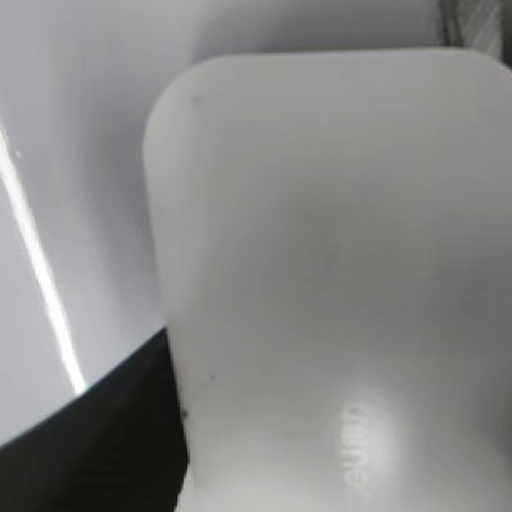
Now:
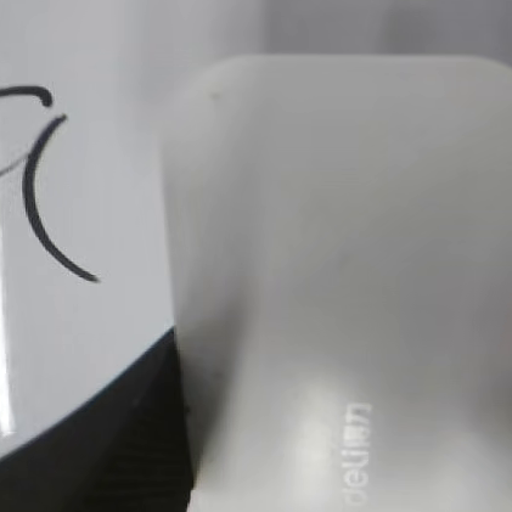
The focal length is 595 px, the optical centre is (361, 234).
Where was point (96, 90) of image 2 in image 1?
out of view
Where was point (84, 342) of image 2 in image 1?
out of view
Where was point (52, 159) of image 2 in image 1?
out of view
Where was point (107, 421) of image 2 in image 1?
on the gripper
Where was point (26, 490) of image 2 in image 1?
on the gripper
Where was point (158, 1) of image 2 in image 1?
out of view
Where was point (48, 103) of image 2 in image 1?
out of view
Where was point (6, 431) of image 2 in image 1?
out of view
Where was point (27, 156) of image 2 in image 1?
out of view
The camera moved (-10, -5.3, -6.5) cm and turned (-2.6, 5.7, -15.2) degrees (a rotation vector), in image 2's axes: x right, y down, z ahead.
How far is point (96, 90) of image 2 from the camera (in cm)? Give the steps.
Same point in image 1: out of view, so can't triangulate
Depth by eye ≈ 17.0 cm
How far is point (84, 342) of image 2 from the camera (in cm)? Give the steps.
Same point in image 1: out of view, so can't triangulate
Depth by eye ≈ 20.5 cm
